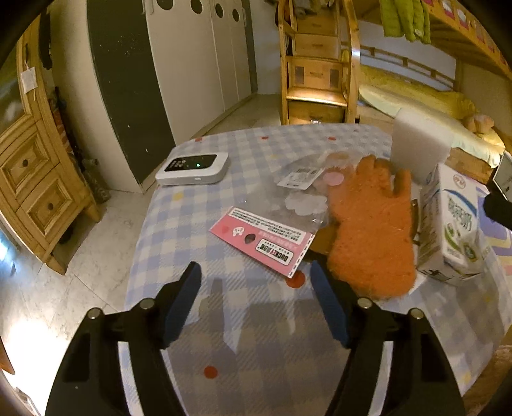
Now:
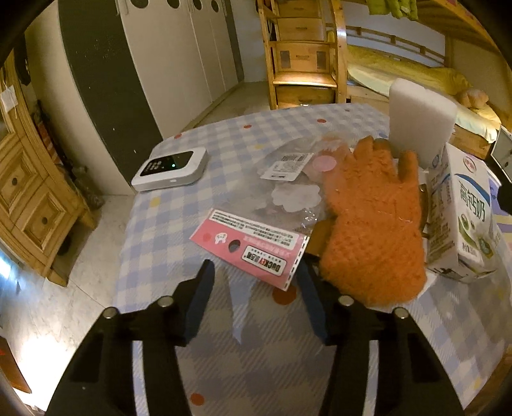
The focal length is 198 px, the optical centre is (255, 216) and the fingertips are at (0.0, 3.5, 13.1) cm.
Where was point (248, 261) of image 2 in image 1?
[261, 251]
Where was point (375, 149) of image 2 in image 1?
[375, 167]
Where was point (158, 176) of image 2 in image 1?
[183, 173]
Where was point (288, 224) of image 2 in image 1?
[297, 224]
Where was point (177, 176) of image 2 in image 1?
[201, 174]
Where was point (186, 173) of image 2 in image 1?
[210, 173]
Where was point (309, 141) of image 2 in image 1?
[320, 157]
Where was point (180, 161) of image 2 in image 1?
[204, 162]
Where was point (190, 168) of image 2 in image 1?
[214, 169]
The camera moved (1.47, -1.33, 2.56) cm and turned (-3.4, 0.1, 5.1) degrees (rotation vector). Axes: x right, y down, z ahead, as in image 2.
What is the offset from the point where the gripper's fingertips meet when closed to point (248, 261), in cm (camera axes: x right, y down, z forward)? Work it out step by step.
In image 1: (261, 251)
Lens distortion: small
Corrected for the turn = (261, 251) rotated by (3.4, -0.1, -5.1) degrees = (263, 238)
Parallax in y = 238 - 261 = -23 px
Pixels from centre = 238 - 216 = 22 px
Depth = (focal length · move down - pixels from centre · move ahead) / parallax = (198 · (-1.33) - 22 · 2.56) / (-23) = (-263.34 - 56.32) / (-23) = -319.66 / (-23) = 13.9 cm
Right of the camera = (x - centre x) · depth / focal length = (248 - 255) · 13.9 / 198 = -0.5 cm
Down from the camera = (y - centre y) · depth / focal length = (261 - 216) · 13.9 / 198 = 3.2 cm
From the fingertips = (right, down, depth) - fingertips = (-0.5, 3.2, 13.9) - (0.0, 3.5, 13.1) = (-0.5, -0.3, 0.8) cm
Would the fingertips close on that exact spot? maybe
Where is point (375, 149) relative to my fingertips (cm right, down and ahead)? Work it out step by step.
In image 1: (375, 167)
Lens distortion: too large to triangulate
Depth ≈ 15.1 cm
Right of the camera ≈ 11.2 cm
Down from the camera ≈ -6.2 cm
From the fingertips = (right, down, depth) - fingertips = (11.2, -6.2, 15.1) - (0.0, 3.5, 13.1) = (11.2, -9.7, 2.0) cm
Would the fingertips close on that exact spot? no
